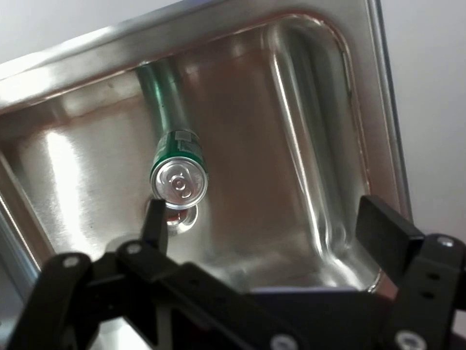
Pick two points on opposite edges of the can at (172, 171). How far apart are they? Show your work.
Actual size ≈ 5.2 cm
Edge pixels: (150, 177), (204, 163)
Size in the image = √((204 - 150)² + (177 - 163)²) = 56 px
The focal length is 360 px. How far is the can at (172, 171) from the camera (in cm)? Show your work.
Distance from the camera = focal length × actual size / size in the image = 360 × 5.2 / 56 = 33.4 cm
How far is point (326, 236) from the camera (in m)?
0.441
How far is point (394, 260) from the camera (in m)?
0.132
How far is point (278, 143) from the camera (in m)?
0.416
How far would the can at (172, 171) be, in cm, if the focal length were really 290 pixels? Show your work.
Distance from the camera = focal length × actual size / size in the image = 290 × 5.2 / 56 = 26.9 cm
